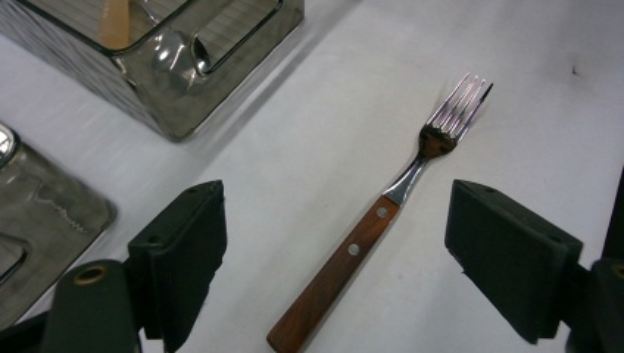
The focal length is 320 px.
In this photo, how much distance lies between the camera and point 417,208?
7.46 inches

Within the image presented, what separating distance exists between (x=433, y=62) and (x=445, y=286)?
162mm

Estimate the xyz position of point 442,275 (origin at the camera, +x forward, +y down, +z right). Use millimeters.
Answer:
(173, 54, 71)

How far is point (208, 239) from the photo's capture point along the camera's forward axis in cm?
8.3

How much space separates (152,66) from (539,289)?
0.171m

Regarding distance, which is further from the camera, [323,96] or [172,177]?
[323,96]

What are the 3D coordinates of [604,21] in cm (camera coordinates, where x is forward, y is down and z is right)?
(26.1, -12.8, 24.0)

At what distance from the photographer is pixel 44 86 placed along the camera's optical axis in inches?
8.96

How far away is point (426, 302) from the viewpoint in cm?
16.7

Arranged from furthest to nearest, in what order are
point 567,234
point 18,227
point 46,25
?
point 46,25 → point 18,227 → point 567,234

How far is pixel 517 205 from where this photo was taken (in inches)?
3.13

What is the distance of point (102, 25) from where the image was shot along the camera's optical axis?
0.224 meters

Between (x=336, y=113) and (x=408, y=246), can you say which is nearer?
(x=408, y=246)

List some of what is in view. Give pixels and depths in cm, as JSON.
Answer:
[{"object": "fork", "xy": [367, 236], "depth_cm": 17.2}]

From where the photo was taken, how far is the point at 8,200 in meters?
0.123

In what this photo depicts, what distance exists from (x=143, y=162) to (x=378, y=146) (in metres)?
0.151

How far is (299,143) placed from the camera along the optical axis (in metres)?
0.208

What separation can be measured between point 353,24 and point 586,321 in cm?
24.9
